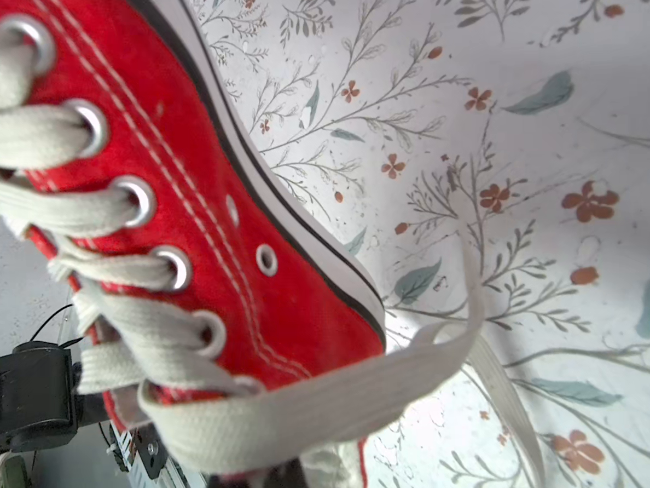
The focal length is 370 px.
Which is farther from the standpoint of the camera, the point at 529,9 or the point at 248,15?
the point at 248,15

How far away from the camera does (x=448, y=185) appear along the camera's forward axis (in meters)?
0.21

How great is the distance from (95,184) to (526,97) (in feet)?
0.65

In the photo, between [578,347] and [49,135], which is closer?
[49,135]

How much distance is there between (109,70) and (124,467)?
500 mm

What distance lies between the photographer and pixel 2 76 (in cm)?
5.0

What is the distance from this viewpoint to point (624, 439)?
172 millimetres

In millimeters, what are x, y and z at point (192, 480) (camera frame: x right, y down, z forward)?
(-125, 203, 343)

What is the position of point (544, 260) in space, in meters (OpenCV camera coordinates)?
(0.095, 0.005, 0.188)

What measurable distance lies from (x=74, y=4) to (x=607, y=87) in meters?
0.20

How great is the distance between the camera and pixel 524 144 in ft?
0.63

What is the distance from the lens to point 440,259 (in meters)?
0.21

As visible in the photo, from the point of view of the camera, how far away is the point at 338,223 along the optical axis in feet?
0.84

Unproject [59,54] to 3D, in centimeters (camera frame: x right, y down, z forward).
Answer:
(-4.7, -3.1, 5.5)

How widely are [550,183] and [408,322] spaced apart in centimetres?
9.4

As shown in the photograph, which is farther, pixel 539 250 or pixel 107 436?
pixel 107 436

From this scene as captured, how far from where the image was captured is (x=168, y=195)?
6.9 cm

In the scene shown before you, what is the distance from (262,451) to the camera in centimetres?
7.1

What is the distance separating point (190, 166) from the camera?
0.233ft

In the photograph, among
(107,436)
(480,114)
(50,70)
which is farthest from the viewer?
(107,436)

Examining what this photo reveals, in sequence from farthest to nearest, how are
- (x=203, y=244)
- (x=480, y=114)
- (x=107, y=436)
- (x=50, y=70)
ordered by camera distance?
(x=107, y=436) > (x=480, y=114) > (x=203, y=244) > (x=50, y=70)

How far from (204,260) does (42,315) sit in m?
0.72
